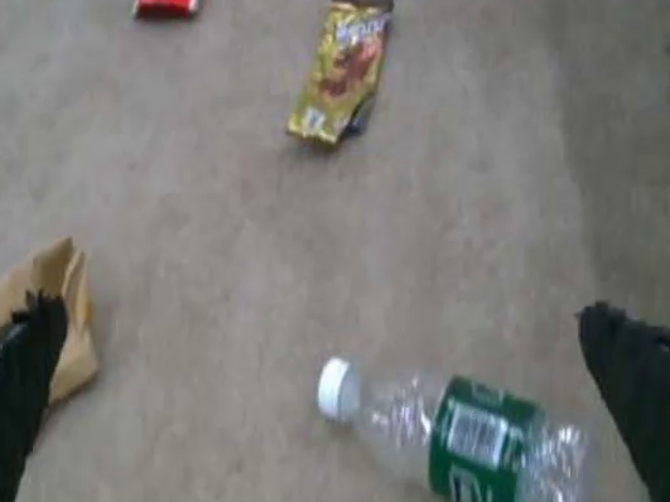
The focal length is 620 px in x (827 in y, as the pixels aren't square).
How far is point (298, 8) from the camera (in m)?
0.77
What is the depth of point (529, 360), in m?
0.46
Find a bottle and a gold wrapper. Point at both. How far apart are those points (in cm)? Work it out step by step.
Bottle: pixel (478, 444), depth ≈ 36.0 cm
Gold wrapper: pixel (340, 87), depth ≈ 65.5 cm
Offset in the image plane ≈ 24.7 cm
Depth offset = 65.5 − 36.0 = 29.5 cm
Total distance = √(offset in the image plane² + depth offset²) = √(24.7² + 29.5²) = 38.5 cm
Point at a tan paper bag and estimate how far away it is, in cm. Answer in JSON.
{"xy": [54, 270], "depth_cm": 52.2}
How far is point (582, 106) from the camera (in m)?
0.58
